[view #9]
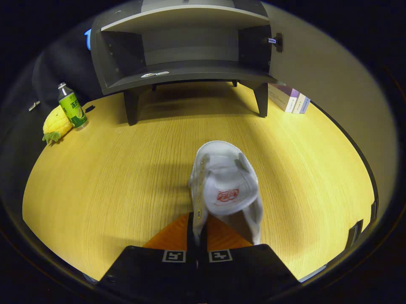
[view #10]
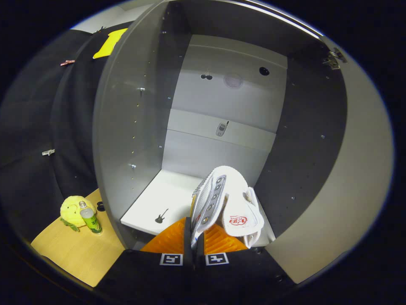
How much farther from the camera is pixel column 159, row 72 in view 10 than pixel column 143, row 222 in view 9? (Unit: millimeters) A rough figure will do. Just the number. 83
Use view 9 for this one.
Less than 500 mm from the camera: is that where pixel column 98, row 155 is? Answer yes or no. yes
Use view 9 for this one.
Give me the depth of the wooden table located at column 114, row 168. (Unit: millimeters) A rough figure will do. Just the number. 221
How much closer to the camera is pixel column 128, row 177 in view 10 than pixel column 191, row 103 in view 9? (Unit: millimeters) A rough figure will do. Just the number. 131
